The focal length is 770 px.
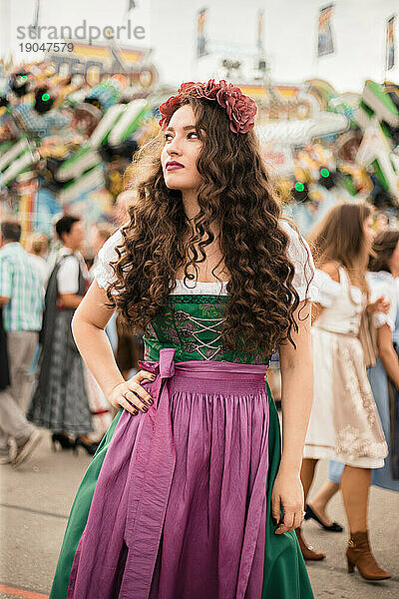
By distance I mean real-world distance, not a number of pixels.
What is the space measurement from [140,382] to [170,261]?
384mm

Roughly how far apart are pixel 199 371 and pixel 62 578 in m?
0.72

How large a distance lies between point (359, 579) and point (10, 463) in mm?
3094

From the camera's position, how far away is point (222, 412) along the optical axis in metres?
2.22

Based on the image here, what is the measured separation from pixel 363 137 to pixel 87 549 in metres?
7.89

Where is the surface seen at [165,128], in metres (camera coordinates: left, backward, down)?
(0.11, -2.46, -0.54)

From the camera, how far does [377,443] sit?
13.1ft

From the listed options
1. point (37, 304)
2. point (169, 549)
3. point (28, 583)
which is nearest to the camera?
point (169, 549)

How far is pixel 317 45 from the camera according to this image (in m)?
8.78

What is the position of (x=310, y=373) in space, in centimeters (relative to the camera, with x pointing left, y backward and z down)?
(-32, -225, 22)

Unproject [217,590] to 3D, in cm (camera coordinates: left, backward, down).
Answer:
(-5, -217, 81)

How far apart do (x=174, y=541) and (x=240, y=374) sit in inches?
19.7

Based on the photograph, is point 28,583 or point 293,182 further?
point 293,182

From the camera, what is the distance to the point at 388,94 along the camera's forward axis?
27.8ft

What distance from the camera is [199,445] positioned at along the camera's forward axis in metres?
2.19

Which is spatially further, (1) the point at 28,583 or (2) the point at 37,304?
(2) the point at 37,304

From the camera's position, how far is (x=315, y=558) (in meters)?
4.07

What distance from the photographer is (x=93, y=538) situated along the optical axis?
2189 mm

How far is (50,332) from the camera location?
6496 mm

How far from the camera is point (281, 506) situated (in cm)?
221

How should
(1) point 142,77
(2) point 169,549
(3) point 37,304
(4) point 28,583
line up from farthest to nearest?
(1) point 142,77 → (3) point 37,304 → (4) point 28,583 → (2) point 169,549

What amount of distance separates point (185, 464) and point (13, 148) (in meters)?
7.28

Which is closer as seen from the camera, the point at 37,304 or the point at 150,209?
the point at 150,209
